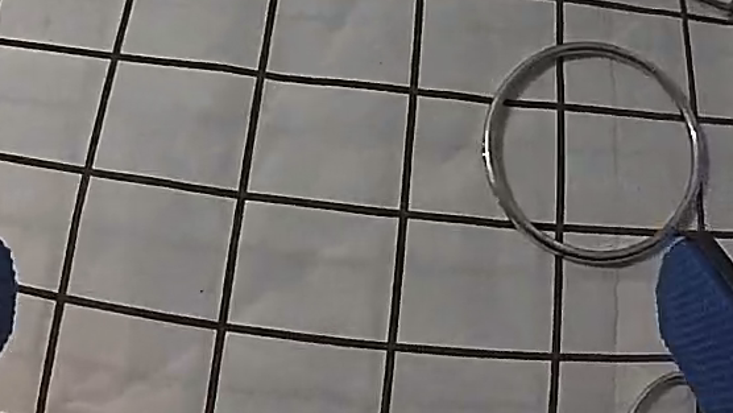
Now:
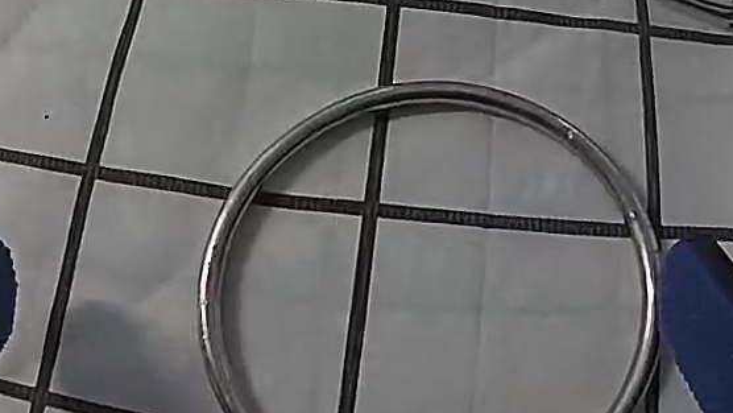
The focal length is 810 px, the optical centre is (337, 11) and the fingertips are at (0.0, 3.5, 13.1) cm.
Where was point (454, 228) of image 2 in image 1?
[600, 115]
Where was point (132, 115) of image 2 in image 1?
[431, 60]
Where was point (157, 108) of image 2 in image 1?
[444, 56]
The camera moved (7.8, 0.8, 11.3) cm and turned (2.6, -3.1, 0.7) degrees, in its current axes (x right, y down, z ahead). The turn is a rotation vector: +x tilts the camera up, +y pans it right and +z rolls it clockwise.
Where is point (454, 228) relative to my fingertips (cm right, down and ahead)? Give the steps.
Match in image 1: (600, 115)
Lens distortion: too large to triangulate
Depth by eye ~ 12.4 cm
Right of the camera = (x - centre x) * depth / focal length = (454 - 337) * 12.4 / 810 = 1.8 cm
Down from the camera = (y - centre y) * depth / focal length = (228 - 11) * 12.4 / 810 = 3.3 cm
Offset = (right, down, depth) - fingertips = (1.8, 3.3, 12.4) - (0.0, 3.5, 13.1) = (1.8, -0.2, -0.7) cm
Would closing now pinch that exact spot? yes
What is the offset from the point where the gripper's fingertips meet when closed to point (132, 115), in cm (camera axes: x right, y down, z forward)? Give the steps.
Match in image 1: (431, 60)
Lens distortion: small
Corrected for the turn = (431, 60) rotated by (-2.6, 3.1, -0.7) degrees = (477, 96)
Parallax in x = 477 - 132 = 345 px
Pixels from centre = 477 - 337 = 140 px
Depth = (focal length * move right - pixels from centre * move ahead) / parallax = (810 * 7.8 - 140 * 11.3) / 345 = (6318 - 1582) / 345 = 4736 / 345 = 13.7 cm
Right of the camera = (x - centre x) * depth / focal length = (132 - 337) * 13.7 / 810 = -3.5 cm
Down from the camera = (y - centre y) * depth / focal length = (115 - 11) * 13.7 / 810 = 1.8 cm
Offset = (right, down, depth) - fingertips = (-3.5, 1.8, 13.7) - (0.0, 3.5, 13.1) = (-3.5, -1.7, 0.6) cm
Would closing now pinch that exact spot? maybe
